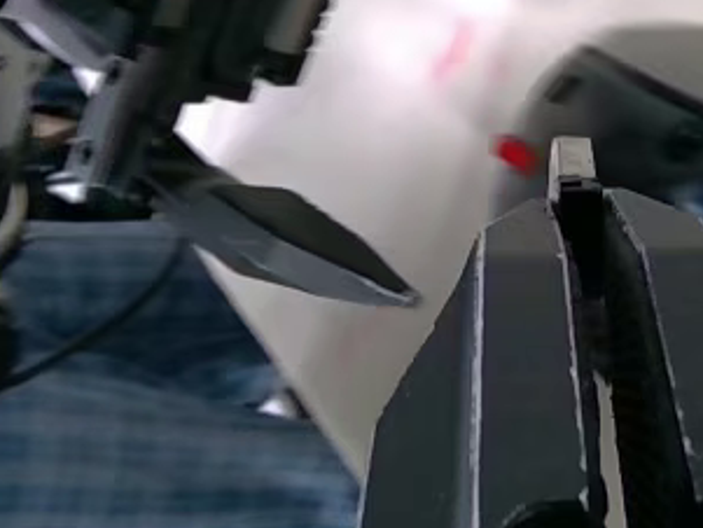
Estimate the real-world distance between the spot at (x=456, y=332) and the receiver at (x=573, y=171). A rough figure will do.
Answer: Roughly 34 mm
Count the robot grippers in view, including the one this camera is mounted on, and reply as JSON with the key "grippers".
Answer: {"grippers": 2}
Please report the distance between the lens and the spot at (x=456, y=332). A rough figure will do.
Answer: Roughly 72 mm
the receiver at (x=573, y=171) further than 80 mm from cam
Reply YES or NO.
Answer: YES
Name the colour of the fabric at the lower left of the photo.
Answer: Dark blue
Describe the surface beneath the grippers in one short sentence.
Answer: It is a smooth, pale whitish tabletop with bright glare on it.
